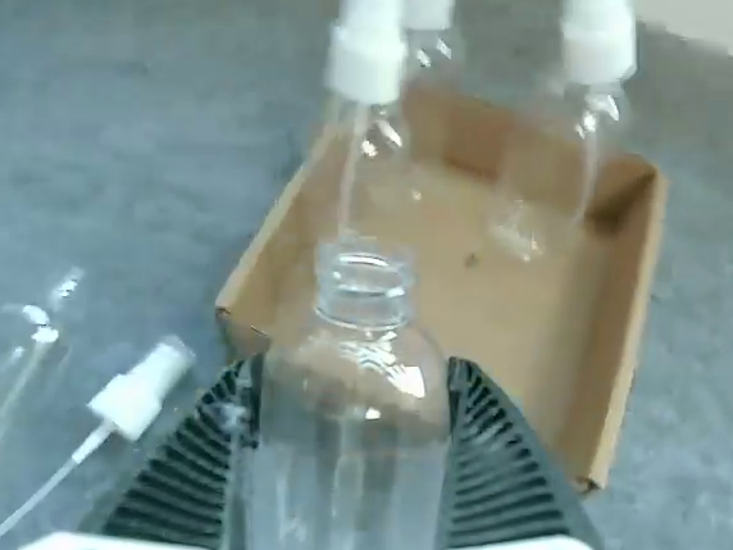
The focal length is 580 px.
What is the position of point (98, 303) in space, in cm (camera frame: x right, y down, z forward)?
(-11.9, 1.2, 25.9)

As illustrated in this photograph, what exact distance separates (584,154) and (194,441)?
185 mm

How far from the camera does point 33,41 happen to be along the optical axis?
341 mm

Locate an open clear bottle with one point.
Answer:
(362, 292)

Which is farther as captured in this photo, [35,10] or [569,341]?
[35,10]

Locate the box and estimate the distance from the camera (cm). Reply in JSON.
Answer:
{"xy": [615, 328], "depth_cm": 23.1}

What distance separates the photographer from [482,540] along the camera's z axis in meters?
0.08

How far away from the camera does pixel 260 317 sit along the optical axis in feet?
0.81

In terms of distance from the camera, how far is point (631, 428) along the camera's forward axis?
0.790 feet

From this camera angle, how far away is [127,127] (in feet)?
1.02

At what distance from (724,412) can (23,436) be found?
11.32 inches

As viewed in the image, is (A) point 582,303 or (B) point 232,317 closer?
(B) point 232,317

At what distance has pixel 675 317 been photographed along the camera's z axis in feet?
0.88

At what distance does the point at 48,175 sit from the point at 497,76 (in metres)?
0.25

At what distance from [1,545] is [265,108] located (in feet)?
0.77

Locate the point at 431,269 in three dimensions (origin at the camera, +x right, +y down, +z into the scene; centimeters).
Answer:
(3.1, -0.2, 27.4)

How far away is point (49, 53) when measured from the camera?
1.104 feet

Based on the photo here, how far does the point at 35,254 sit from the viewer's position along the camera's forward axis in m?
0.27

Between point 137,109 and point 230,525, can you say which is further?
point 137,109
